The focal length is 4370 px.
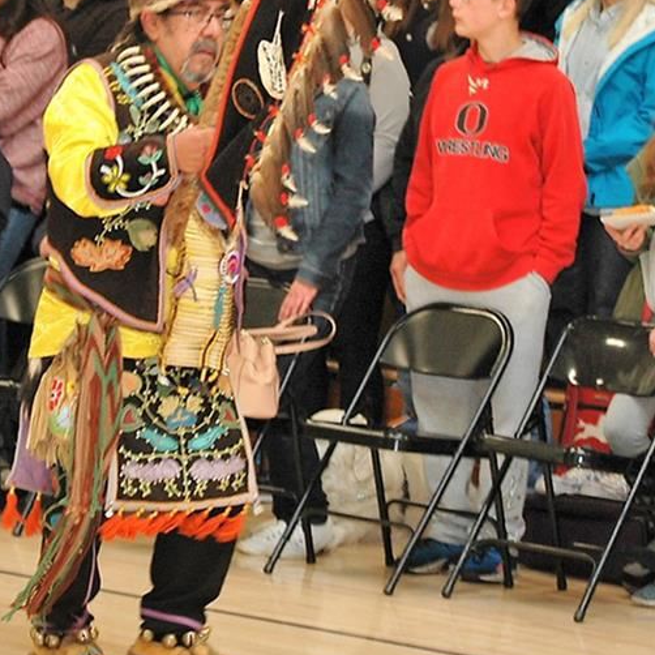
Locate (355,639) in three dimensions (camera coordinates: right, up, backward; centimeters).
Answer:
(7, -79, -1102)

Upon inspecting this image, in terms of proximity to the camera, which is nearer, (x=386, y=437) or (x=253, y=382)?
(x=253, y=382)

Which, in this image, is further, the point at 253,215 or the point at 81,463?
the point at 253,215

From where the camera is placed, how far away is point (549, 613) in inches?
475

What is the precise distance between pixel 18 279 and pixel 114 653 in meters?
4.18

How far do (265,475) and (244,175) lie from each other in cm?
487

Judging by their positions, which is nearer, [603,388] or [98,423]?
[98,423]

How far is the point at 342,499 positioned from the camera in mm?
13793

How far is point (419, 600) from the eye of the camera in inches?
481

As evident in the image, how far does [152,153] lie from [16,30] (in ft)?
20.0

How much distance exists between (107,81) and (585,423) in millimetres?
4367

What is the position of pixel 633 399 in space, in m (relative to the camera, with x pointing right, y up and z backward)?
(0.88, -0.21, -12.59)

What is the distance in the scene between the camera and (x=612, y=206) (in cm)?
1366

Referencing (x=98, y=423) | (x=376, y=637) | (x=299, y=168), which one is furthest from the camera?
(x=299, y=168)

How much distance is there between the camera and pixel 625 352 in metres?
12.5

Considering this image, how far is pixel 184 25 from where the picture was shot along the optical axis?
9415 millimetres

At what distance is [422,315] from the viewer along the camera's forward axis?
12.9 m

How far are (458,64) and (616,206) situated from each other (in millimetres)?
836

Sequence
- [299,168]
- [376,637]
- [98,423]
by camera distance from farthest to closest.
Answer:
[299,168]
[376,637]
[98,423]

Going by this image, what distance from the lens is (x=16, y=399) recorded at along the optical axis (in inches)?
547

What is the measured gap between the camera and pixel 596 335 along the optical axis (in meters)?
12.6

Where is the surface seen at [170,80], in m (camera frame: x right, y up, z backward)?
(-0.34, 0.53, -9.42)

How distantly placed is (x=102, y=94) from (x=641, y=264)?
156 inches
